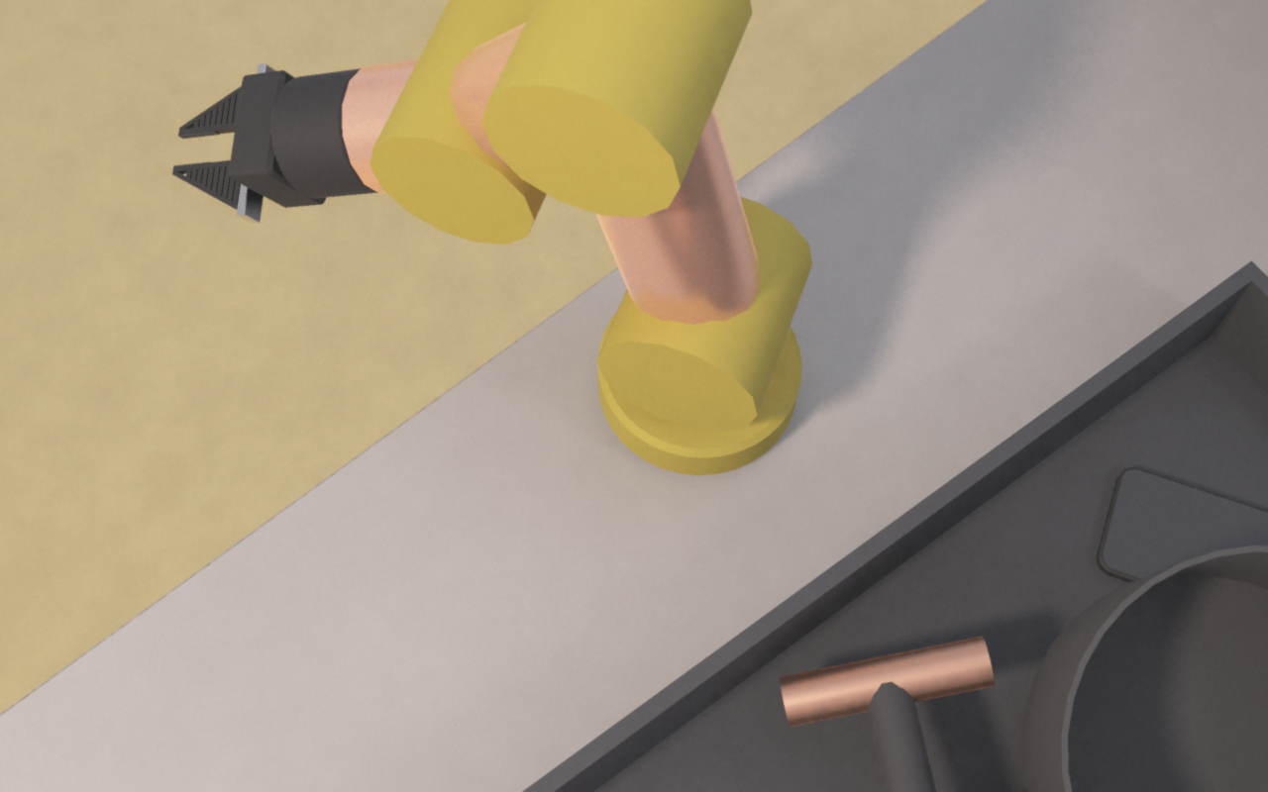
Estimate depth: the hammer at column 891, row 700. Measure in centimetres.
The camera sees the hammer at column 891, row 700 at a depth of 85.0 centimetres.

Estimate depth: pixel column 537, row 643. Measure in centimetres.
The camera sees pixel column 537, row 643 at a depth of 93.2 centimetres.

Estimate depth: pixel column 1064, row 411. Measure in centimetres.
The camera sees pixel column 1064, row 411 at a depth of 91.6 centimetres.

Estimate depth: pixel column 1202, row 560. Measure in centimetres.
The camera sees pixel column 1202, row 560 at a depth of 77.1 centimetres.

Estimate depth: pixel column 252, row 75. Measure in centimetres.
The camera sees pixel column 252, row 75 at a depth of 92.4 centimetres.

